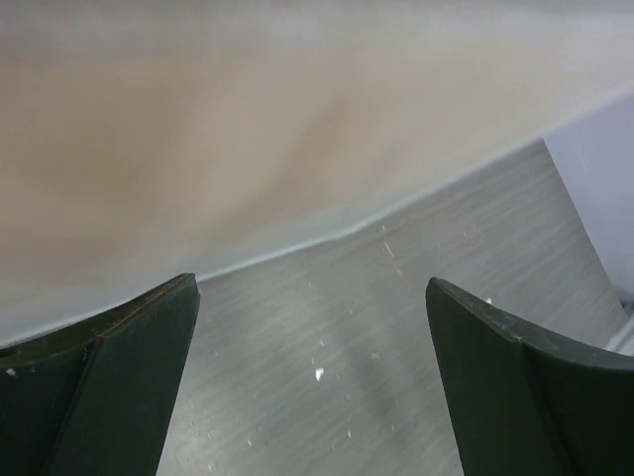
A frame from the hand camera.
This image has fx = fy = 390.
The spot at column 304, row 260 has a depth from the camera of 15.0 in.
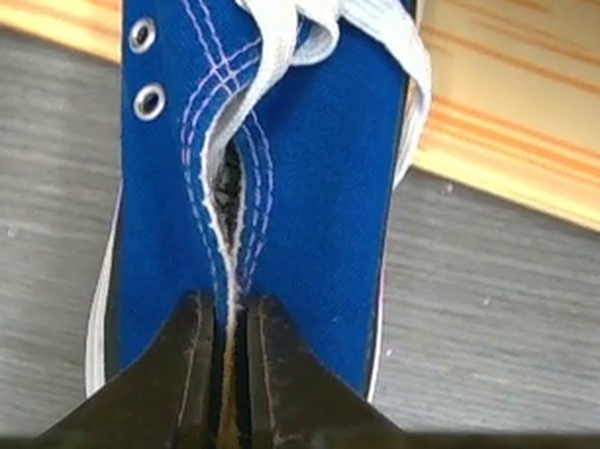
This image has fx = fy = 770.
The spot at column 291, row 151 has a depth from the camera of 6.0 in.
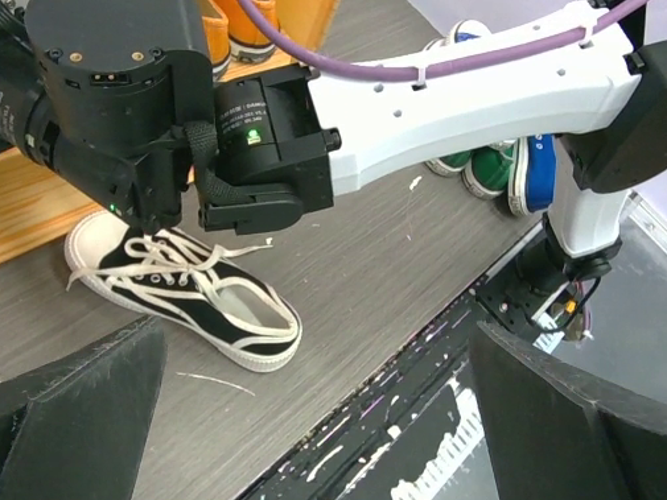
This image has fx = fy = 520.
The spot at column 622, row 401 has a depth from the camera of 3.5 in.
